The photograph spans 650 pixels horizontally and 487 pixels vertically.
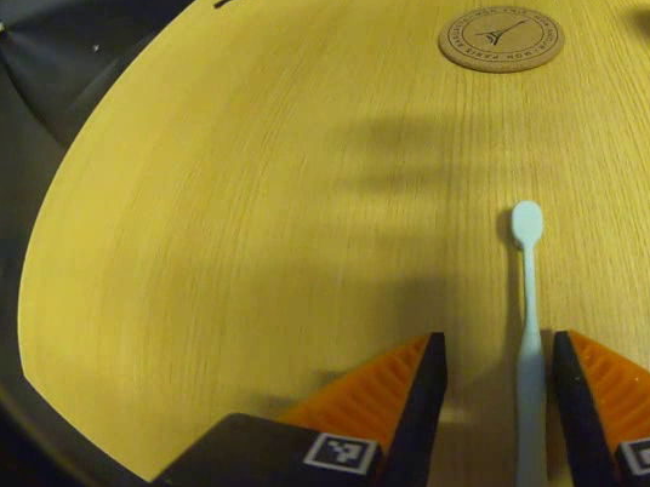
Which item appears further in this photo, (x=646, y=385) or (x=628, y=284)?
(x=628, y=284)

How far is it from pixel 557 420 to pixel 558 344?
1.45 inches

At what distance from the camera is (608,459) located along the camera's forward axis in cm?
5.8

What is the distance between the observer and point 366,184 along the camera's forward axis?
7.92 inches

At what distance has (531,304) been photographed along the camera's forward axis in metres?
0.136

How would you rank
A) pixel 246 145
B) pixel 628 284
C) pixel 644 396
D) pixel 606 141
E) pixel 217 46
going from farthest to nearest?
pixel 217 46 → pixel 246 145 → pixel 606 141 → pixel 628 284 → pixel 644 396

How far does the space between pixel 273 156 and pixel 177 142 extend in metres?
0.104

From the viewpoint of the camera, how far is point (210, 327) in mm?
202

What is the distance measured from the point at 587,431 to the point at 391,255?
0.404ft

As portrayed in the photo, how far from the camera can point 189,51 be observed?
14.50 inches

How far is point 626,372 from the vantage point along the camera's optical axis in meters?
0.087

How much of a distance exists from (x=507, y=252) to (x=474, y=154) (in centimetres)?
6.5

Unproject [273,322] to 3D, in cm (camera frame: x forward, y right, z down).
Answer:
(18.8, -2.8, 4.3)

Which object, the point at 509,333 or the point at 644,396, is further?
the point at 509,333

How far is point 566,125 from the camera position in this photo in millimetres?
170

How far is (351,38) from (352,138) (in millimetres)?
126

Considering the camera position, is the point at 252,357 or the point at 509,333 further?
the point at 252,357

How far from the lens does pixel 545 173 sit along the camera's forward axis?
0.164m

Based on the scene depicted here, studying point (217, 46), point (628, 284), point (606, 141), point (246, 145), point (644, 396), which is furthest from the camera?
point (217, 46)

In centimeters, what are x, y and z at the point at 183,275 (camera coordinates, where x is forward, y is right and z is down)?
(22.4, -8.7, 2.4)

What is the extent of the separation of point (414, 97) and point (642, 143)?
14.1 cm

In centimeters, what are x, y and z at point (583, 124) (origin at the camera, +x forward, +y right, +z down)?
(16.6, 13.8, -7.4)

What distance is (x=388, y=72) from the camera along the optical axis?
0.238 m
